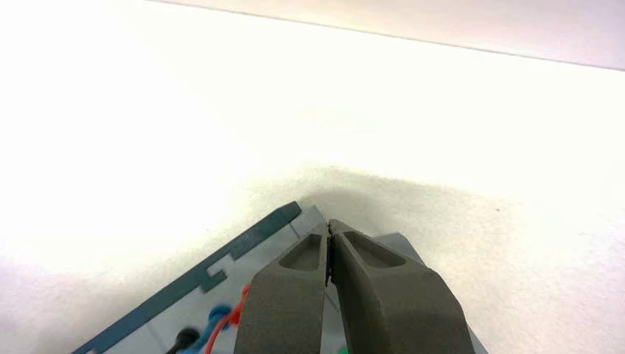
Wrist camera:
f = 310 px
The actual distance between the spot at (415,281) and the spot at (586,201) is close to 25.6 cm.
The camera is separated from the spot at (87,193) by 27.9 cm.
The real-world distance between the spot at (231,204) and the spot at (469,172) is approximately 20.0 cm.
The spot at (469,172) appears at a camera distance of 25.6 cm.
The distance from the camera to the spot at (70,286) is 27.6 cm.
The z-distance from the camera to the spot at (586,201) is 24.8 cm.
